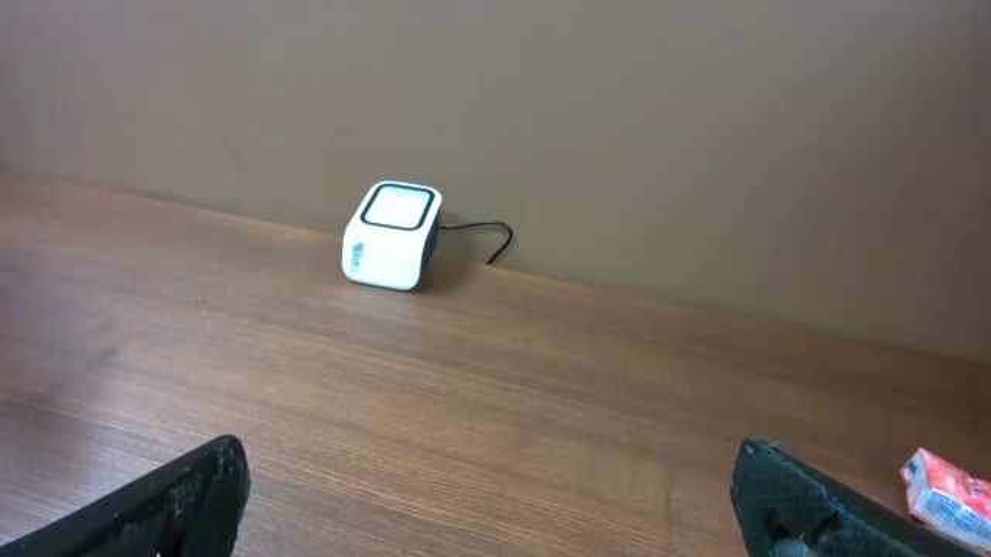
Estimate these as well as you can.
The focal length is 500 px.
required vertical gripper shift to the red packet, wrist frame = 19.1 cm down
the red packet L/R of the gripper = right
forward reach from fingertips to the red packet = 16.6 cm
